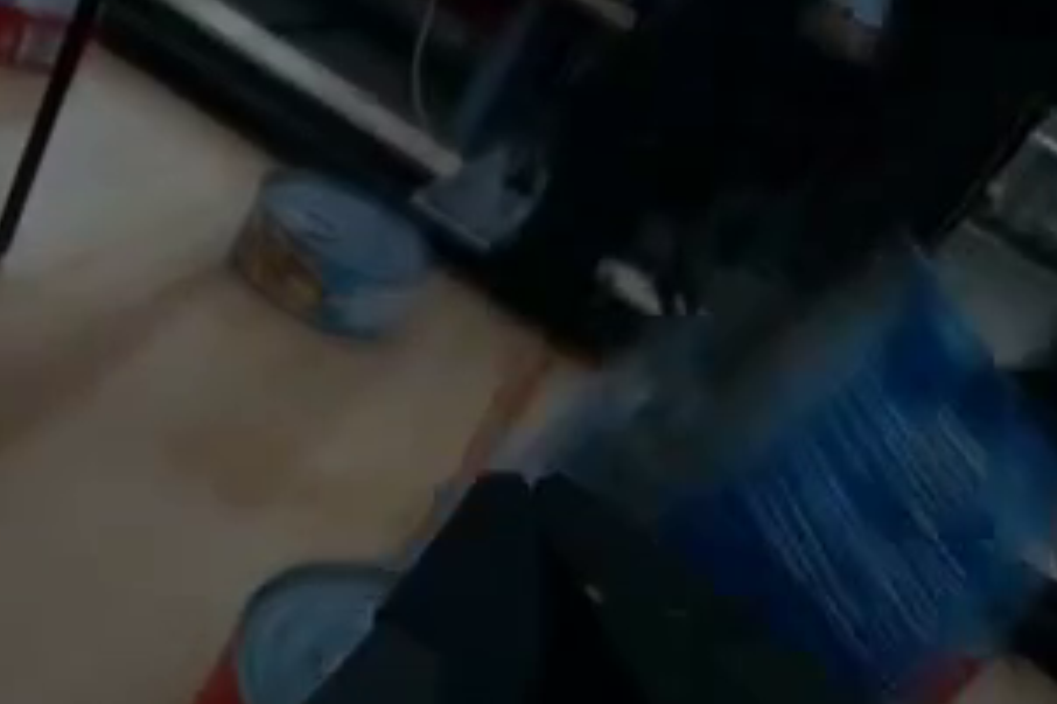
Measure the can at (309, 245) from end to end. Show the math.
Actual span ≈ 8.0 cm
Opposite edges: (248, 215), (414, 298)
Span in pixels = √((414 - 248)² + (298 - 215)²) = 186 px
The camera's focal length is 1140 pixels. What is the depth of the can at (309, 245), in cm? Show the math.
Distance = focal length × actual span / span in pixels = 1140 × 8.0 / 186 = 49.0 cm
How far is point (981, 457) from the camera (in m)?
0.121
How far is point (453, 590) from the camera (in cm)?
7.9
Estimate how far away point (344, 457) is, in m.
0.418
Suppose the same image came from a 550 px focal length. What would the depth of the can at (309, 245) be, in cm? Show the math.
Distance = focal length × actual span / span in pixels = 550 × 8.0 / 186 = 23.7 cm
